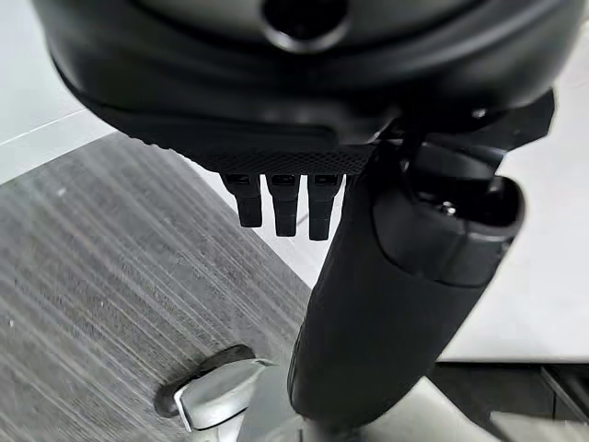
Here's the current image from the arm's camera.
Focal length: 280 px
[request] what depth is the spot at pixel (131, 327) at
Use millimeters. Leave out the unit.
[reply] 503
[request] How far do you reckon the spot at pixel (29, 304) is from the spot at pixel (111, 373) in millimeters? Leave out the unit.
[reply] 173
[request] How far is the spot at pixel (218, 133) from where the picture was taken in millimeters? Leave out the unit.
[reply] 56
